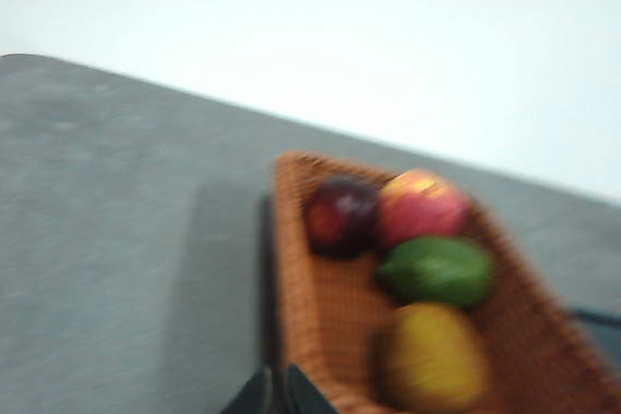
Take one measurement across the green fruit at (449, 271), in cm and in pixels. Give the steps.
Physical size ≈ 8.0 cm
Opposite edges: (382, 263), (492, 277)
Size in the image = sqrt((492 - 382)^2 + (277 - 263)^2) = 111 px
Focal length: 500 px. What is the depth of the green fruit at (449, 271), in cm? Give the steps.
Distance = focal length * physical size / size in the image = 500 * 8.0 / 111 = 36.0 cm
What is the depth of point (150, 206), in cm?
42.4
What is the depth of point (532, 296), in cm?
34.7
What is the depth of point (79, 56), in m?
0.661
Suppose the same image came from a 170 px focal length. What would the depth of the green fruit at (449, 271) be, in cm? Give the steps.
Distance = focal length * physical size / size in the image = 170 * 8.0 / 111 = 12.3 cm
